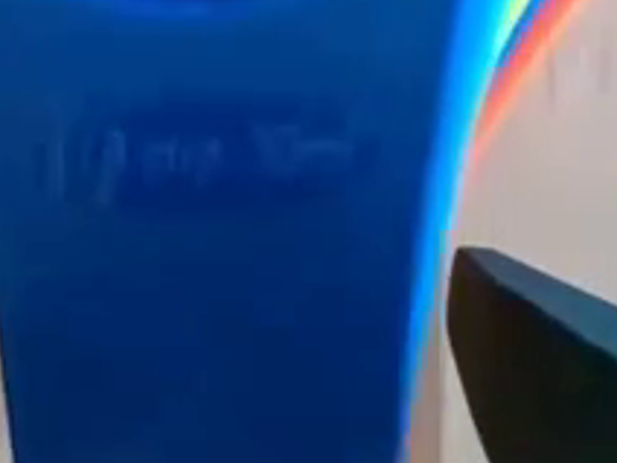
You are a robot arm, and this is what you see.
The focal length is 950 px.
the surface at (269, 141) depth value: 8.1 cm.
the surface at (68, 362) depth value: 8.8 cm.
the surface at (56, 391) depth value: 8.9 cm.
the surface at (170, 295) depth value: 8.6 cm.
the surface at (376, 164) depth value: 8.4 cm.
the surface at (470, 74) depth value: 8.4 cm.
